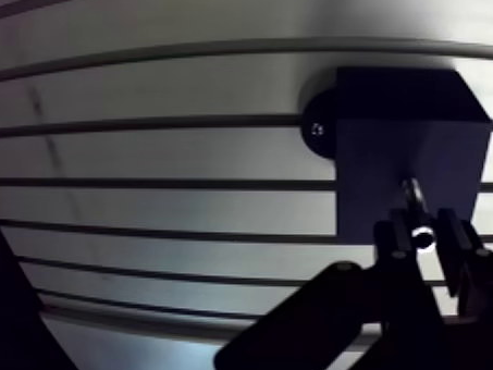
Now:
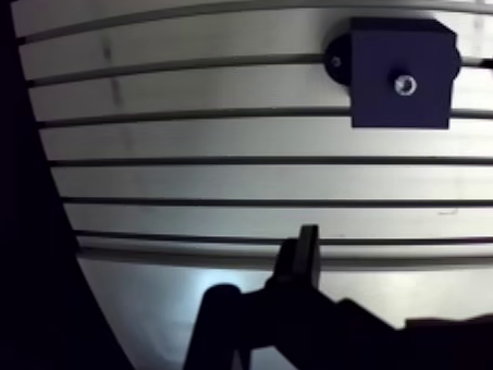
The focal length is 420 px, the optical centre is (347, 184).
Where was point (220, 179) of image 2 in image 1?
[183, 254]
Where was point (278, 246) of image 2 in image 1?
[251, 321]
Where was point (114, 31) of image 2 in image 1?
[41, 80]
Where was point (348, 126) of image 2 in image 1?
[332, 204]
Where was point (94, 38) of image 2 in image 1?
[20, 89]
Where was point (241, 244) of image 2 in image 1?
[214, 317]
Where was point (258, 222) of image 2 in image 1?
[232, 299]
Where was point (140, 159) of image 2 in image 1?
[92, 226]
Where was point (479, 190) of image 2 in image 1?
out of view
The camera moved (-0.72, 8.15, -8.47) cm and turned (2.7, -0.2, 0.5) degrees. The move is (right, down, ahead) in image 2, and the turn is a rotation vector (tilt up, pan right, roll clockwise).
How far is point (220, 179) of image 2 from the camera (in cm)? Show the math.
Same point in image 1: (183, 254)
Lens distortion: too large to triangulate
Estimated depth ≈ 41.3 cm
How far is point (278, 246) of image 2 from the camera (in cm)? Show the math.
Same point in image 1: (251, 321)
Lens distortion: too large to triangulate
Estimated depth ≈ 45.8 cm
